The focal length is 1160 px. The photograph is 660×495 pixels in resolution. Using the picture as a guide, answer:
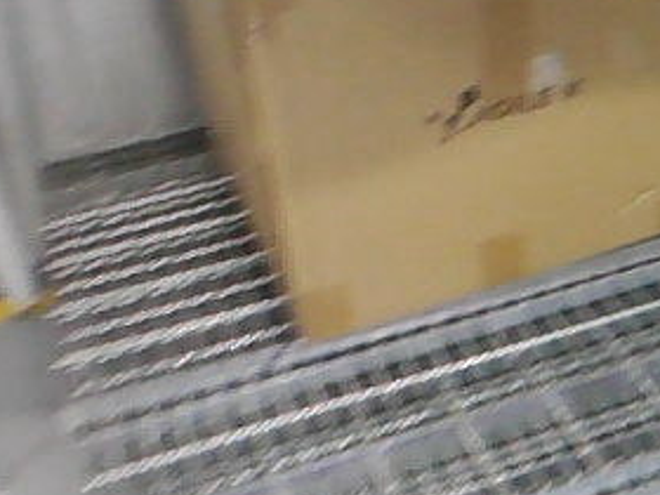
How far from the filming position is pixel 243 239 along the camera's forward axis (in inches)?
56.96

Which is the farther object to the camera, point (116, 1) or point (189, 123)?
point (189, 123)

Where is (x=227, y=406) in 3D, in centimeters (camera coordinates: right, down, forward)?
(-10.7, 16.8, 123.5)

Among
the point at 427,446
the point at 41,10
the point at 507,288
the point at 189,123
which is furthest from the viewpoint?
the point at 189,123

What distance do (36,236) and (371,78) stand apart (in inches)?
30.64

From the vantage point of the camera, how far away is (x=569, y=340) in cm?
128.2

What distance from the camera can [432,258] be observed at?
1.214 meters

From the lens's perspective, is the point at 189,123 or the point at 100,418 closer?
the point at 100,418

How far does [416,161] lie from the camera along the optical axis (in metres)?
1.147

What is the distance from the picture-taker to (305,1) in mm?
1030

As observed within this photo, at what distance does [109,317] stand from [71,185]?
0.396 m

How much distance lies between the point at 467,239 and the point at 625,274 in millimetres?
211

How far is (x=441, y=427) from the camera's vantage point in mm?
1182

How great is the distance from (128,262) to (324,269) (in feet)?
1.179

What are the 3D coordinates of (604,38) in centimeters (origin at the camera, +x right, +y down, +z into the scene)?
(27.1, -20.7, 113.7)

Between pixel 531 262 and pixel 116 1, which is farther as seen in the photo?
pixel 116 1

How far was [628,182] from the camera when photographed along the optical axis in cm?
124.1

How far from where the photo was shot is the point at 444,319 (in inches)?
49.47

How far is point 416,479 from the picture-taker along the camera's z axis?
1168mm

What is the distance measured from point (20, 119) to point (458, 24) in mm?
818

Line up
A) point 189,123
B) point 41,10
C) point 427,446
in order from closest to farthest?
point 427,446 < point 41,10 < point 189,123

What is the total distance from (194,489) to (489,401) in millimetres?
314

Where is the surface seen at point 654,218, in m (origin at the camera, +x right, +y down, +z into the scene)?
(0.364, -0.034, 1.281)
